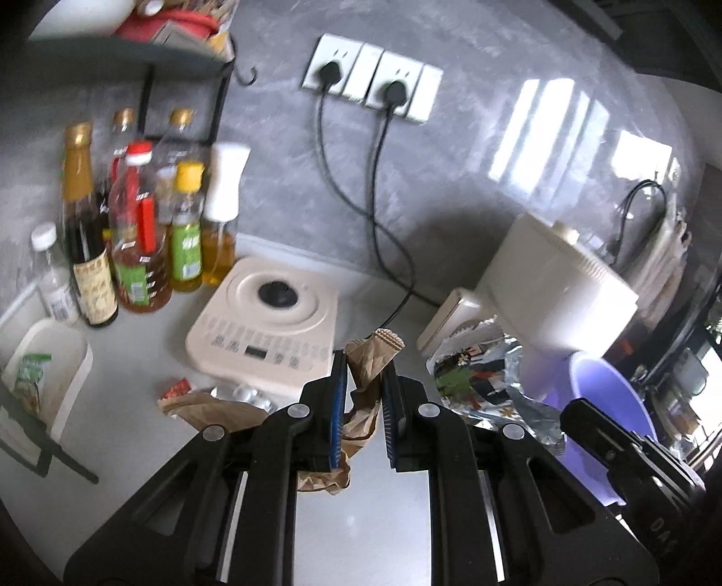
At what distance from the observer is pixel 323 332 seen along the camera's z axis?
13.62 inches

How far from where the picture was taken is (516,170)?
1.181 ft

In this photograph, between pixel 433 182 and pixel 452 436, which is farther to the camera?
pixel 433 182

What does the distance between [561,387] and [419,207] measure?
0.315 metres

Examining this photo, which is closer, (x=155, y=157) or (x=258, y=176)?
(x=155, y=157)

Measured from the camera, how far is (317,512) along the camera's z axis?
0.187m

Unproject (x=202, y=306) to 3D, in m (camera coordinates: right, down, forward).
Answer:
(-0.220, 0.025, 0.344)

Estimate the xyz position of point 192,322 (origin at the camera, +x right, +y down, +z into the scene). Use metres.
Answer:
(-0.221, 0.043, 0.315)

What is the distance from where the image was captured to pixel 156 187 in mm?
236

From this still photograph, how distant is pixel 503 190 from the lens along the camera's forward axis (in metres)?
0.380

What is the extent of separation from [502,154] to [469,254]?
0.582 ft

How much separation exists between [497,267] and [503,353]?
263mm

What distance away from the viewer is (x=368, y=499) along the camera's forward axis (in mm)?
212

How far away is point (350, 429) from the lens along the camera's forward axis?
105mm

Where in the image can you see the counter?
(127,433)

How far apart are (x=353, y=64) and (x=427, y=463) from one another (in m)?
0.407

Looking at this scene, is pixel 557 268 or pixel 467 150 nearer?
pixel 557 268

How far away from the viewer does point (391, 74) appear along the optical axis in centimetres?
28.6
